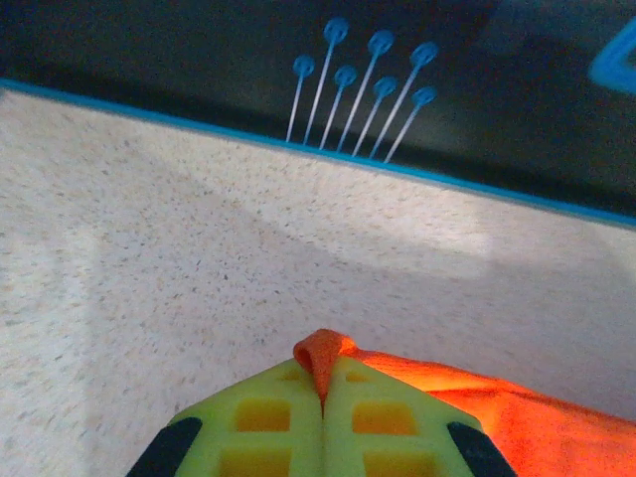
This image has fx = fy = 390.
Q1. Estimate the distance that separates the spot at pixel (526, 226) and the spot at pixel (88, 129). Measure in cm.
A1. 45.4 cm.

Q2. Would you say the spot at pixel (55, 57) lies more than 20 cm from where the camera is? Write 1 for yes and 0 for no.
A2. 1

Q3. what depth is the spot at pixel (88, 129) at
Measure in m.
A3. 0.358 m.

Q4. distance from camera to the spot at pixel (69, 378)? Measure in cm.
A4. 27.2 cm.

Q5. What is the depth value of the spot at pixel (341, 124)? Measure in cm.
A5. 38.6 cm.

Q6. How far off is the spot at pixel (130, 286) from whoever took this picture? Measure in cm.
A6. 30.7 cm.

